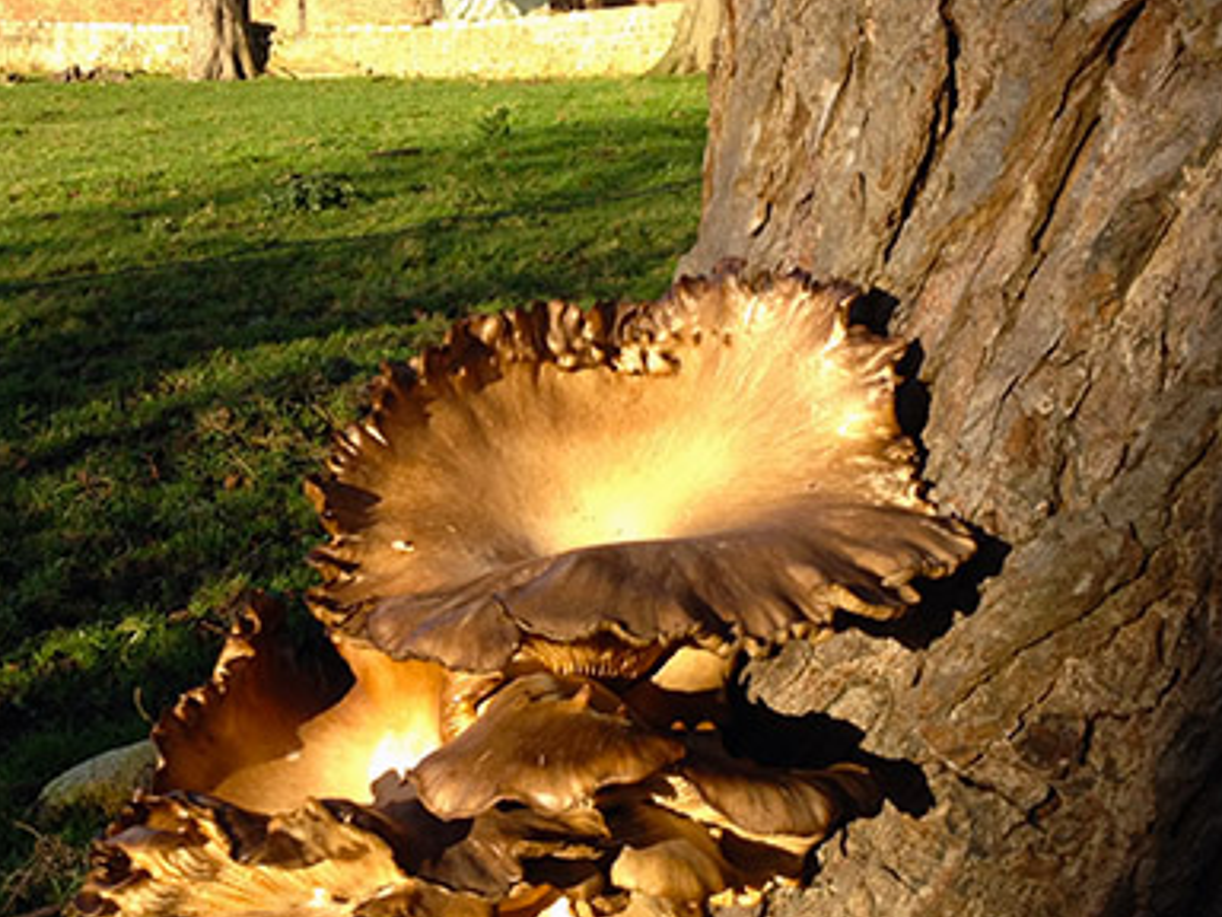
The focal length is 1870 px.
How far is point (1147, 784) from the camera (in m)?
0.547
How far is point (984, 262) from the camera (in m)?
0.550
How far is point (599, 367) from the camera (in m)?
0.558
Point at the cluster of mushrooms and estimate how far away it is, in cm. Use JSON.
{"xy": [539, 673], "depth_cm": 54.6}
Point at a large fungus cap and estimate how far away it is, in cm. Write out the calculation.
Location: (631, 485)
Endpoints: (326, 523), (911, 447)
Apparent size = √((911 − 326)² + (523 − 447)²) = 590 px
Real size ≈ 17.5 cm
Depth = focal length × real size / apparent size = 1870 × 17.5 / 590 = 55.5 cm
